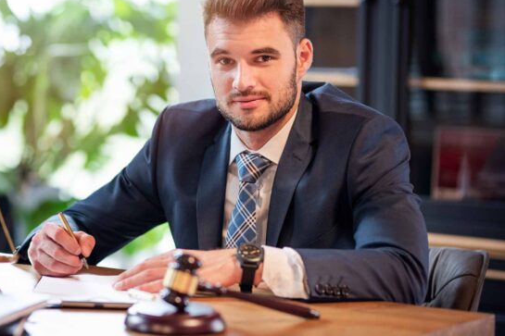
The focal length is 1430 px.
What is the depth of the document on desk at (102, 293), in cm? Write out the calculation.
Opposite edges: (34, 291), (154, 296)
True size ≈ 15.5 cm
Size in the image = √((154 - 34)² + (296 - 291)²) = 120 px
Depth = focal length · true size / size in the image = 1430 · 15.5 / 120 = 184.7 cm
